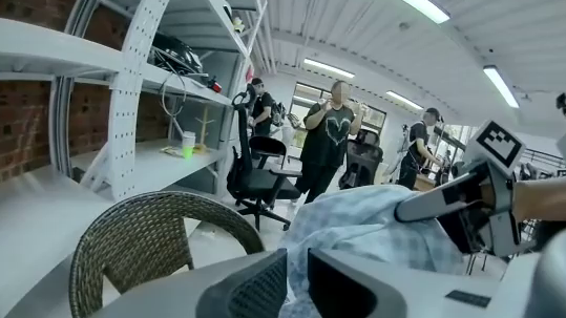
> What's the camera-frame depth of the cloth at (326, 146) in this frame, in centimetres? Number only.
154
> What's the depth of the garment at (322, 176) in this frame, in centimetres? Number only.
165
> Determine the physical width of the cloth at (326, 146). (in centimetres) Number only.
41
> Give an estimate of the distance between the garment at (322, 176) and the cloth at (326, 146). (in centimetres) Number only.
33
